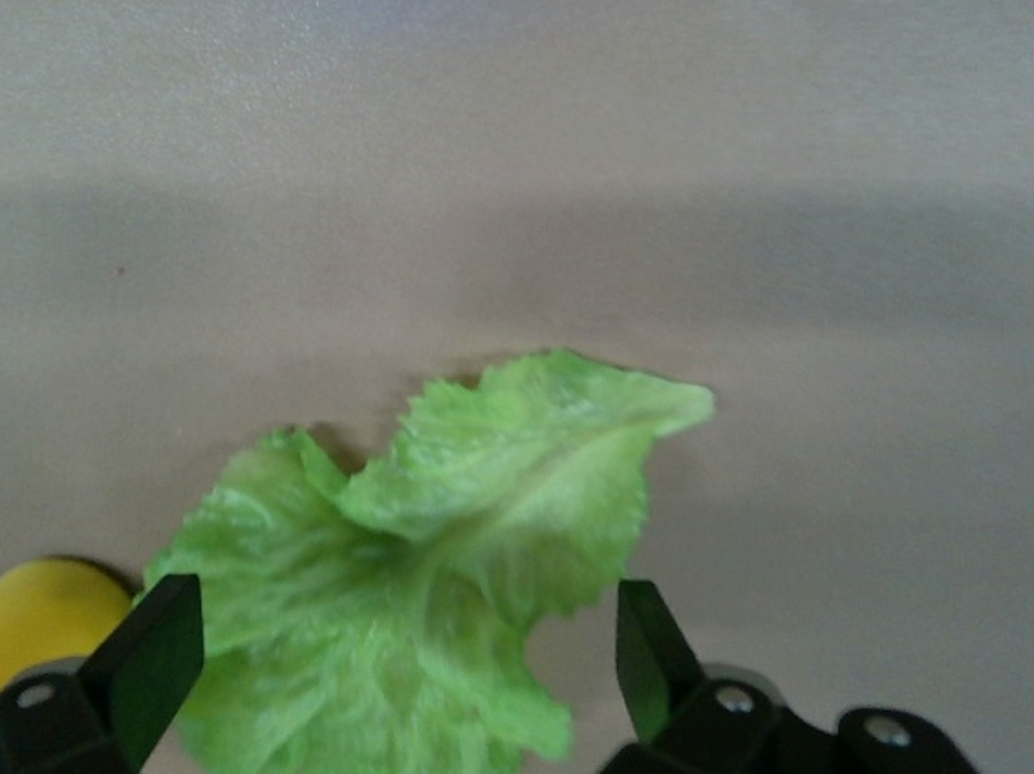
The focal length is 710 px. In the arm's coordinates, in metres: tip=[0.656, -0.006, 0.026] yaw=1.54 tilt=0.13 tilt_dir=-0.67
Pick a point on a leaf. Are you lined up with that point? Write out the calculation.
Leaf: pixel (421, 601)
Going straight down, the gripper lands at: (420, 572)
Error right in the image ~ 0.000 m
Error up in the image ~ -0.006 m
Image right, in the arm's axes = (cos(yaw), sin(yaw)) = (cos(1.54), sin(1.54)) = (0.031, 1.000)
Image up, in the arm's axes = (-sin(yaw), cos(yaw)) = (-1.000, 0.031)
Move = error right * image right + error up * image up = 0.000 * (0.031, 1.000) + (-0.006) * (-1.000, 0.031) = (0.006, 0.000) m
Target = tip + move = (0.656, -0.006) + (0.006, 0.000) = (0.662, -0.006) m
Distance to move = sqrt(0.006**2 + 0.000**2) = 0.006 m
Lined up (within 0.02 m)? 0.006 < 0.02, so yes
